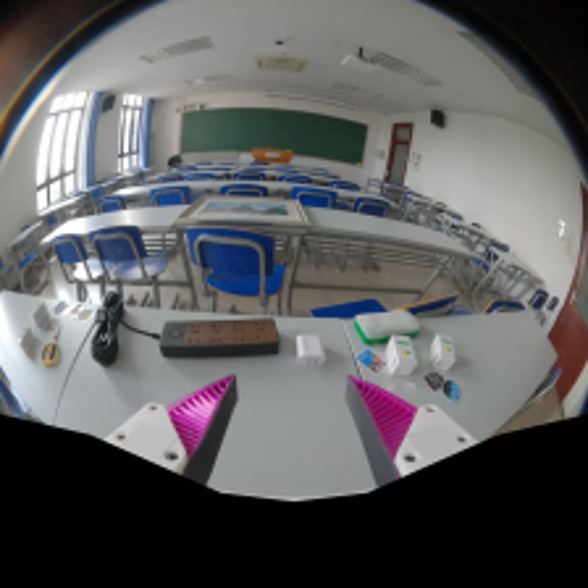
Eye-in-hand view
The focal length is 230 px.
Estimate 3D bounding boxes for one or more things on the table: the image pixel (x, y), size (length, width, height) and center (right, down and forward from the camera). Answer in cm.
1. white small box: [400, 353], [7.0, 5.1, 4.7], [21.2, 12.7, 41.5] cm
2. white power adapter: [311, 350], [5.4, 5.1, 2.5], [3.1, 10.5, 42.5] cm
3. brown power strip: [253, 334], [21.7, 7.1, 3.2], [-14.1, 8.6, 40.9] cm

